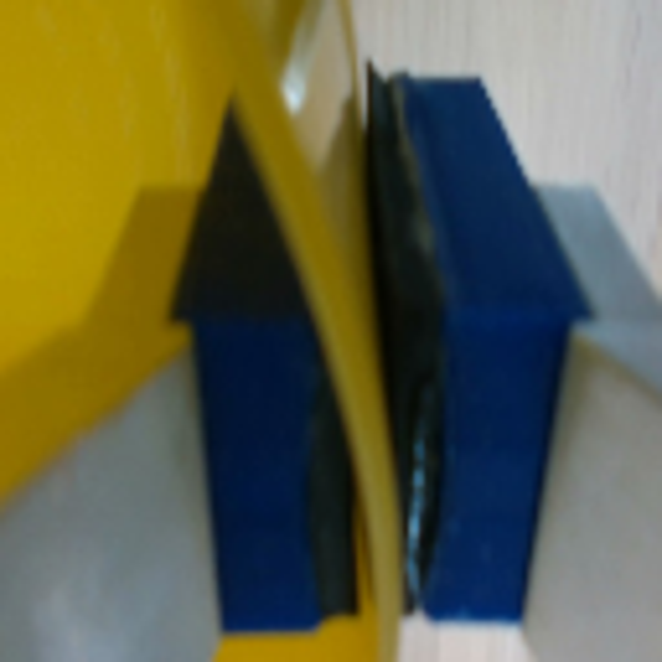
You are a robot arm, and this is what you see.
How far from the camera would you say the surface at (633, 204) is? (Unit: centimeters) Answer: The surface at (633, 204) sits about 31.5 centimeters away.
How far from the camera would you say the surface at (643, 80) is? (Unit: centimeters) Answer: The surface at (643, 80) sits about 29.4 centimeters away.
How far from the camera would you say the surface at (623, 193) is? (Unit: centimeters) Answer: The surface at (623, 193) sits about 31.3 centimeters away.
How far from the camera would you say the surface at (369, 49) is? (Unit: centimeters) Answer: The surface at (369, 49) sits about 29.6 centimeters away.
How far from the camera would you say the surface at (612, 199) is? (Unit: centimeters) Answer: The surface at (612, 199) sits about 31.5 centimeters away.
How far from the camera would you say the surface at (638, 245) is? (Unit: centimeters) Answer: The surface at (638, 245) sits about 32.3 centimeters away.
